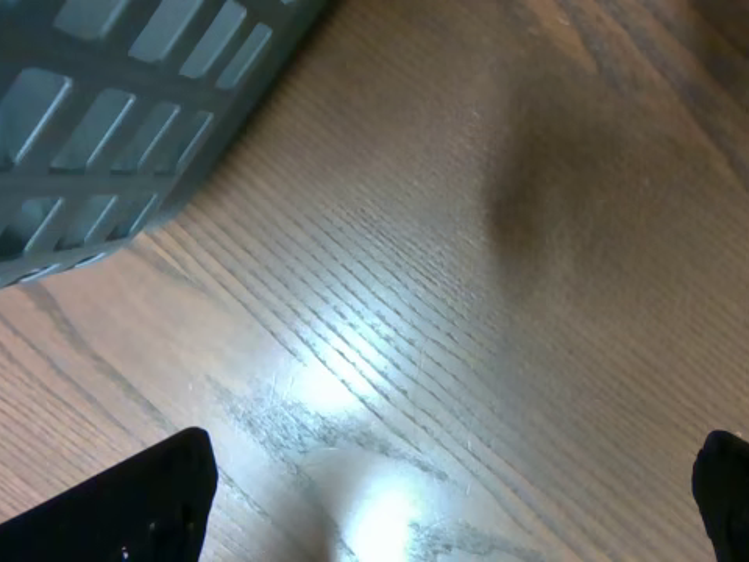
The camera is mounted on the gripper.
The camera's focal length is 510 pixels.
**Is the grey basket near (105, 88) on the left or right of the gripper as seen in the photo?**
left

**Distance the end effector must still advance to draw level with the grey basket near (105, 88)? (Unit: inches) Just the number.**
2.4

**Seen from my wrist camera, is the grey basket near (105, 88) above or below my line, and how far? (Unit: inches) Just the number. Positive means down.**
-2.4

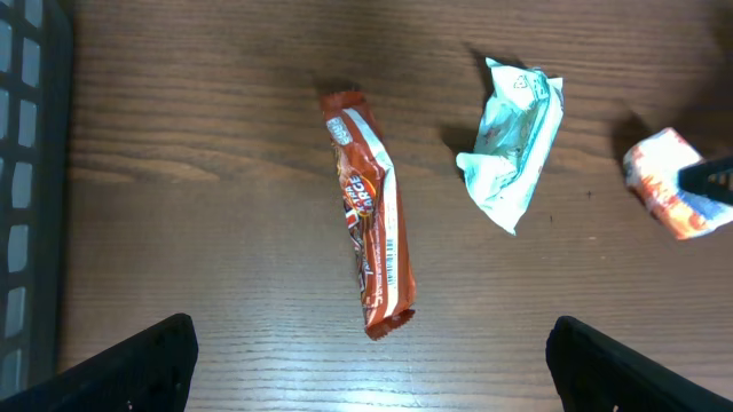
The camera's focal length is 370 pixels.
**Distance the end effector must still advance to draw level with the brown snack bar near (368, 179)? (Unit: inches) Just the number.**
6.6

